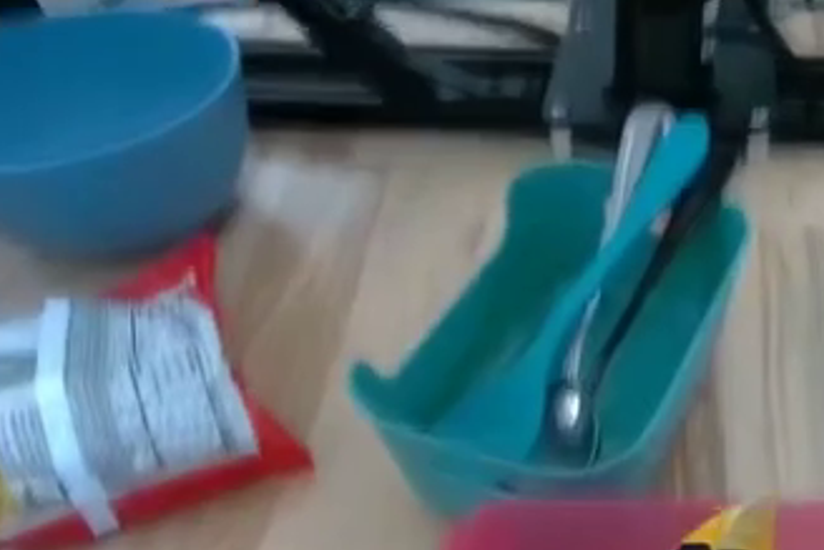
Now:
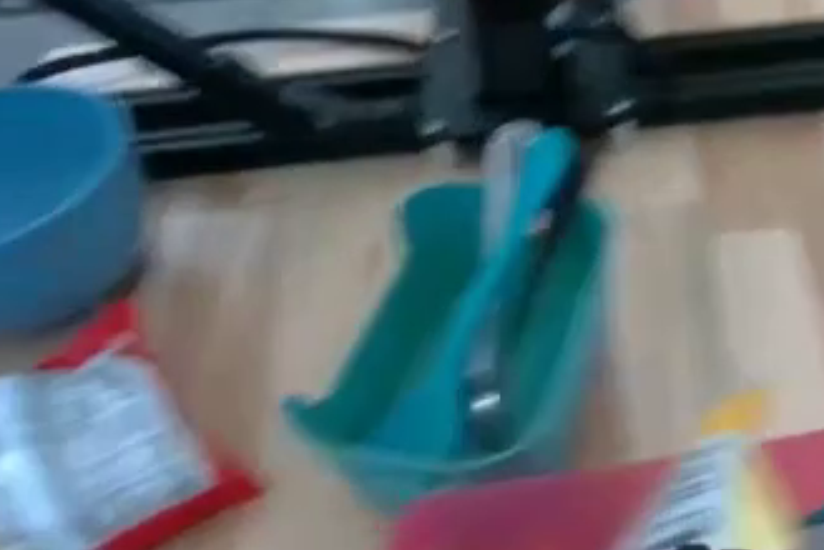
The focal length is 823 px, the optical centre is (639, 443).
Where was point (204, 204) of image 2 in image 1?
[306, 159]
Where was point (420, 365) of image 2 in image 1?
[506, 356]
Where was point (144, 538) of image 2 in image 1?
[173, 496]
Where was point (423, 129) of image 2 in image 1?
[548, 111]
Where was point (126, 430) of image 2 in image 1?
[175, 376]
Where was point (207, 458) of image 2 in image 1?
[252, 420]
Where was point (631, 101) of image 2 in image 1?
[769, 114]
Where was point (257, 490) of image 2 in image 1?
[304, 465]
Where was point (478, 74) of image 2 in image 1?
[613, 64]
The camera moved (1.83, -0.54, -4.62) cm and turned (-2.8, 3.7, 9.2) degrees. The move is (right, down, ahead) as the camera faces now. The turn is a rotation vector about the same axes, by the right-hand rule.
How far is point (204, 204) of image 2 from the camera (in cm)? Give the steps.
In image 1: (306, 159)
Lens distortion: small
With the camera's turn undone = (306, 159) rotated by (2.8, -3.7, -9.2) degrees = (189, 168)
Disparity in y = 168 - 204 = -36 px
Pixels from centre = 168 - 443 = -275 px
Depth = (focal length * move down - pixels from centre * move ahead) / disparity = (823 * (-0.54) - (-275) * (-4.62)) / (-36) = (-444.42 - 1270.5) / (-36) = -1714.92 / (-36) = 47.6 cm
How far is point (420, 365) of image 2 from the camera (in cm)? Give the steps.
In image 1: (506, 356)
Lens distortion: small
With the camera's turn undone = (506, 356) rotated by (2.8, -3.7, -9.2) degrees = (434, 341)
Disparity in y = 341 - 365 = -24 px
Pixels from centre = 341 - 443 = -102 px
Depth = (focal length * move down - pixels from centre * move ahead) / disparity = (823 * (-0.54) - (-102) * (-4.62)) / (-24) = (-444.42 - 471.24) / (-24) = -915.66 / (-24) = 38.2 cm
